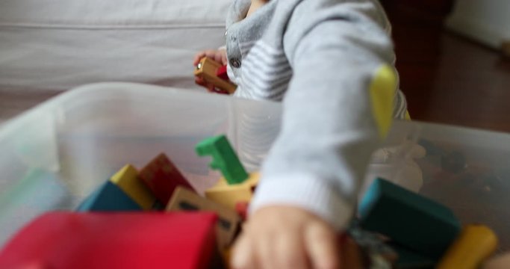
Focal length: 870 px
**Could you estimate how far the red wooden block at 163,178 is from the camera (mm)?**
approx. 615 millimetres

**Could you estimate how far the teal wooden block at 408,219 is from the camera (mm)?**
approx. 563 millimetres

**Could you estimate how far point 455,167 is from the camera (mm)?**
approx. 680 millimetres

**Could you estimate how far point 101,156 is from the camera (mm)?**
approx. 676 millimetres

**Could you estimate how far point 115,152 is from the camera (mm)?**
approx. 677 millimetres

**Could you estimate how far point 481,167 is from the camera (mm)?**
approx. 686 millimetres

